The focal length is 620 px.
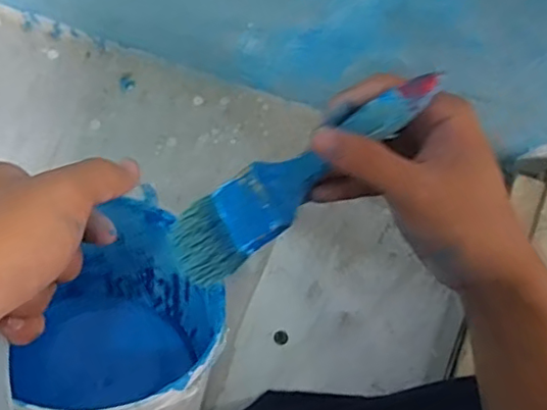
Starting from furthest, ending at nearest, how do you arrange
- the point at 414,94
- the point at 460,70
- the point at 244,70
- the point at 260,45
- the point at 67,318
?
the point at 244,70 > the point at 260,45 > the point at 460,70 > the point at 67,318 > the point at 414,94

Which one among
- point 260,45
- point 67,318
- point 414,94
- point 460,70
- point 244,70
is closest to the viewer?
point 414,94

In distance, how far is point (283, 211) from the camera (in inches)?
13.60

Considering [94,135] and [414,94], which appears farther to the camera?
[94,135]

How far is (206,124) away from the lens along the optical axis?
75.8 cm

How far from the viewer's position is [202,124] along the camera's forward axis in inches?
29.86

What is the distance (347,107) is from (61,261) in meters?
0.181

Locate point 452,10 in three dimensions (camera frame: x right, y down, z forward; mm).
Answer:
(144, -156, 497)

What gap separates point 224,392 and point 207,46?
1.264ft

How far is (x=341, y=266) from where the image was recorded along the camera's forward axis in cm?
69.1

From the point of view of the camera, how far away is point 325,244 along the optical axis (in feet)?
2.288

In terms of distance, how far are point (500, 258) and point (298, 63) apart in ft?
1.245

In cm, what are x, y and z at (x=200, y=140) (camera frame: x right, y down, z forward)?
(-8.9, -7.9, 74.9)

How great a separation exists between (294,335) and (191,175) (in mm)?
226

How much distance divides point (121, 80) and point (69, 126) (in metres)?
0.088

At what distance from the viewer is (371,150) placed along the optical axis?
1.044 feet

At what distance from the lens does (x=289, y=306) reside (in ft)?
2.218

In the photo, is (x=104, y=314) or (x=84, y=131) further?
(x=84, y=131)

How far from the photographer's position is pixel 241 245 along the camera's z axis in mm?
353

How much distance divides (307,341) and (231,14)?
0.352m

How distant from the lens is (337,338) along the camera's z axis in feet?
2.181

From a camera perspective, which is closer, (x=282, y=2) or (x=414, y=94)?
(x=414, y=94)

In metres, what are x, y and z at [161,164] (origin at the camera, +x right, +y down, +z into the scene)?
(-0.136, -0.049, 0.746)
